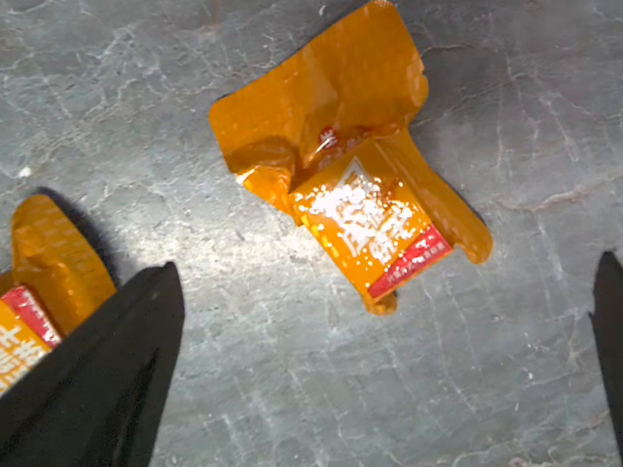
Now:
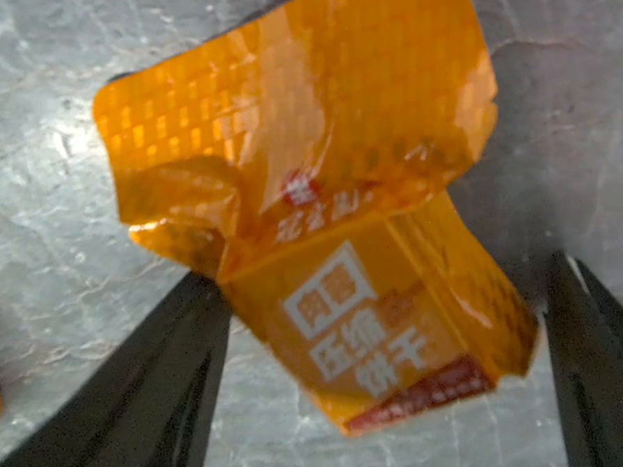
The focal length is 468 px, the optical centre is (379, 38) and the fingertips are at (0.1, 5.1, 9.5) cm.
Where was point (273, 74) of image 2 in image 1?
[307, 79]
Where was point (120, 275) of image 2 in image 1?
[211, 223]
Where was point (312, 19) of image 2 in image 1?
[325, 45]
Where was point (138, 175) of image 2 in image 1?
[236, 150]
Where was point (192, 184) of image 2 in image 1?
[267, 151]
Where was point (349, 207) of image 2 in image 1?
[355, 144]
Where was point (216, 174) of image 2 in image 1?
[280, 144]
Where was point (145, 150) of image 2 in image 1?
[239, 137]
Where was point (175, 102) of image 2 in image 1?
[254, 106]
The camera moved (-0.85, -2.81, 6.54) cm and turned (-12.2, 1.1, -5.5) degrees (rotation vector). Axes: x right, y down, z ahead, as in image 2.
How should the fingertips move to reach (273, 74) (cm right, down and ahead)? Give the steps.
Same point in image 1: (307, 79)
Lens distortion: small
Without the rotation = (307, 79) rotated by (12.2, -1.1, 5.5) degrees = (299, -29)
Disparity in y = -29 − 74 = -103 px
Pixels from centre = -29 − 38 = -67 px
Depth = (focal length × move down − pixels from centre × move ahead) / disparity = (468 × (-2.81) − (-67) × 6.54) / (-103) = (-1315.08 − (-438.18)) / (-103) = -876.9 / (-103) = 8.5 cm
Right of the camera = (x − centre x) × depth / focal length = (273 − 379) × 8.5 / 468 = -1.9 cm
Down from the camera = (y − centre y) × depth / focal length = (74 − 38) × 8.5 / 468 = 0.7 cm
Offset = (right, down, depth) − fingertips = (-1.9, 0.7, 8.5) − (0.1, 5.1, 9.5) = (-2.0, -4.4, -1.0) cm
Would the fingertips close on that exact spot? no
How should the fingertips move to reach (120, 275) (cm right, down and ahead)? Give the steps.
Same point in image 1: (211, 223)
Lens distortion: small
Without the rotation = (211, 223) rotated by (12.2, -1.1, 5.5) degrees = (199, 100)
Disparity in y = 100 − 275 = -175 px
Pixels from centre = 100 − 38 = 62 px
Depth = (focal length × move down − pixels from centre × move ahead) / disparity = (468 × (-2.81) − 62 × 6.54) / (-175) = (-1315.08 − 405.48) / (-175) = -1720.56 / (-175) = 9.8 cm
Right of the camera ≈ -5.5 cm
Down from the camera ≈ 4.6 cm
Offset = (right, down, depth) − fingertips = (-5.5, 4.6, 9.8) − (0.1, 5.1, 9.5) = (-5.6, -0.5, 0.3) cm
Would the fingertips close on that exact spot? no
